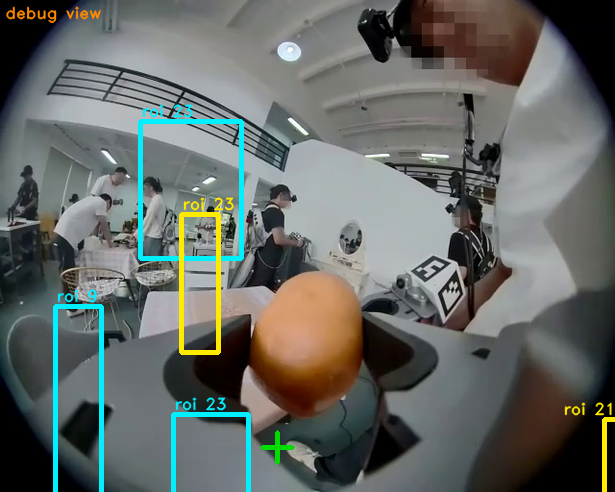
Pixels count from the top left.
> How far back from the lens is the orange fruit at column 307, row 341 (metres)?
0.06
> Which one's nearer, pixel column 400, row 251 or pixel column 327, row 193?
pixel column 400, row 251
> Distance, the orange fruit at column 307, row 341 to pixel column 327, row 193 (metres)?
3.24
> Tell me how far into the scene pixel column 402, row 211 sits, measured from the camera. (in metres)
2.16
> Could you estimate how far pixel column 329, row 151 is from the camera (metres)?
3.06
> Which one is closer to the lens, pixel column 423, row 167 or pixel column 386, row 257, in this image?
pixel column 386, row 257
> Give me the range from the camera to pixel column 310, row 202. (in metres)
3.29
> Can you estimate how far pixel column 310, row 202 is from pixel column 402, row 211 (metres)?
1.94
